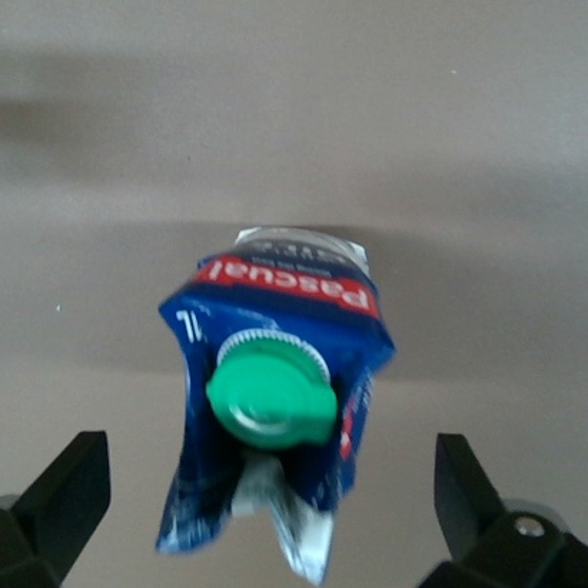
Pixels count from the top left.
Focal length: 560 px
Gripper frame: the green cap seen at column 271, row 398's up/down offset from the tool axis? Roughly is fine. Say it as you would aloud. Up: twenty-six millimetres
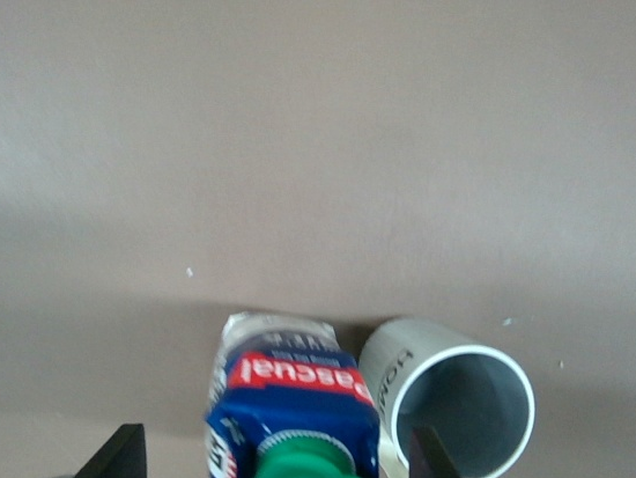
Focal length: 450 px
Gripper frame: the milk seen at column 289, row 399's up/down offset from the tool axis? Roughly is fine. Say it as you would aloud. Up: seventeen millimetres
